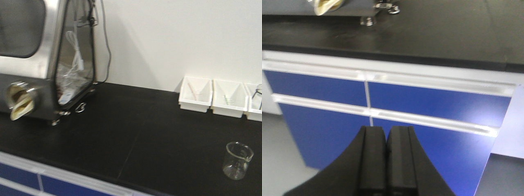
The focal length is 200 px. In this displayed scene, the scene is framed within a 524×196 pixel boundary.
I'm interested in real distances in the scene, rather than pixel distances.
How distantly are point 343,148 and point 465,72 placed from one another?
0.574 meters

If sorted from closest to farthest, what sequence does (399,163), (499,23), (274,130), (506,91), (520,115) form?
(399,163), (506,91), (499,23), (520,115), (274,130)

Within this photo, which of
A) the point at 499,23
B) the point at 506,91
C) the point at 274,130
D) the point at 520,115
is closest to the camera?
the point at 506,91

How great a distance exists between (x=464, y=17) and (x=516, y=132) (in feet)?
2.669

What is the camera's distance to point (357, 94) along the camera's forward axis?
0.670 meters

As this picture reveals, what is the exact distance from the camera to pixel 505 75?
494 millimetres

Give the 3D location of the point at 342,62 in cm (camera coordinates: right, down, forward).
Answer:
(-13.4, -7.9, 59.7)

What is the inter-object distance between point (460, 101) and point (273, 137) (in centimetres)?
114.5

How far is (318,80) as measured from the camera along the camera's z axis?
68.1cm

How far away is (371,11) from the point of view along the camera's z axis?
58.7 centimetres

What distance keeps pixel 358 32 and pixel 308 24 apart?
0.226 m

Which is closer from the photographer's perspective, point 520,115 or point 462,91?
point 462,91

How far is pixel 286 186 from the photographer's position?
978 millimetres

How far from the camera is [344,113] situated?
74.5 cm

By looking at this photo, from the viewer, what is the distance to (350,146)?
93mm

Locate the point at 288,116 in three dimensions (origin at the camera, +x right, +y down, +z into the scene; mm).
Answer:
(-415, 113, 843)

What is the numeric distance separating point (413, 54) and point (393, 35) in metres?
0.126

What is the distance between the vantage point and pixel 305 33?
0.687 meters

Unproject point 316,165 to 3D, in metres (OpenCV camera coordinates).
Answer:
(-0.420, 0.447, 1.186)

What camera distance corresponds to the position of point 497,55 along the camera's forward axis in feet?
1.605

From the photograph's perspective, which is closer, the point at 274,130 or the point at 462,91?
the point at 462,91

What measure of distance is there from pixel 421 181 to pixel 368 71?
536 millimetres

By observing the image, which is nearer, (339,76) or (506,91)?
(506,91)
